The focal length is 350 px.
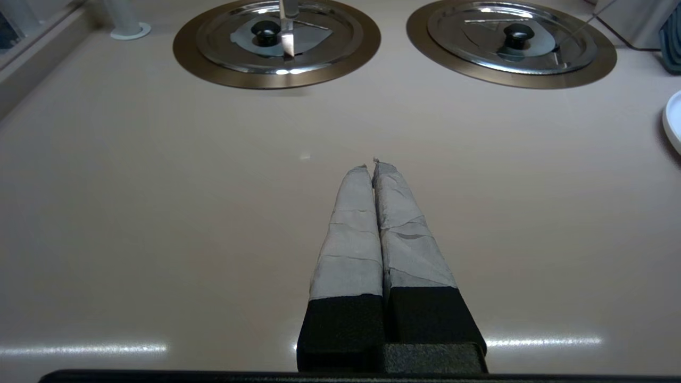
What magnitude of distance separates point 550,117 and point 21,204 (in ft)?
1.749

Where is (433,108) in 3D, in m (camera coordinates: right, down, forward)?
(0.108, -0.099, 0.401)

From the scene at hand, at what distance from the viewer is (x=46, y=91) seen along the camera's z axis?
16.38 inches

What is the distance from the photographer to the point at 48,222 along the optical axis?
289 millimetres

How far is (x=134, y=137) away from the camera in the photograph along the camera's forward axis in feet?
1.192

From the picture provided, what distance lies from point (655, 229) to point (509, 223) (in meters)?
0.122

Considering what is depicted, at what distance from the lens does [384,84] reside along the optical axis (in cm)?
43.3

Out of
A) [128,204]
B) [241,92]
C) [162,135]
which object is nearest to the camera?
[128,204]

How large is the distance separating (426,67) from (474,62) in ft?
0.218

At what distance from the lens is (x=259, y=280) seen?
0.257 m

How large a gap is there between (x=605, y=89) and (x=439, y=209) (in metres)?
0.313

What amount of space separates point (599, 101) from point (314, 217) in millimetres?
377

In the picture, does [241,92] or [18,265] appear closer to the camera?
[18,265]

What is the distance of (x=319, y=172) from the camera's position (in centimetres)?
33.1

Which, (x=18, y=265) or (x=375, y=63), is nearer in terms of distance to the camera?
(x=18, y=265)

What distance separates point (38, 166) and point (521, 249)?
0.444m

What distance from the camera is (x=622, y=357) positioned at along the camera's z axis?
223mm

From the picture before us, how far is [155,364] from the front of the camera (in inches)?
8.59

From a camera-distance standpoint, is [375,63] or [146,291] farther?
[375,63]

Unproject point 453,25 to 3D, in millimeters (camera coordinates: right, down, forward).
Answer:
(178, -263, 541)

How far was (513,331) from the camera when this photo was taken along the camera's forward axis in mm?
233

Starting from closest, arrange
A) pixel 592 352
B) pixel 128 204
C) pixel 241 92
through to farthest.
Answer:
pixel 592 352, pixel 128 204, pixel 241 92

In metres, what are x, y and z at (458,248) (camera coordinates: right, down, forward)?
(0.095, 0.043, 0.276)
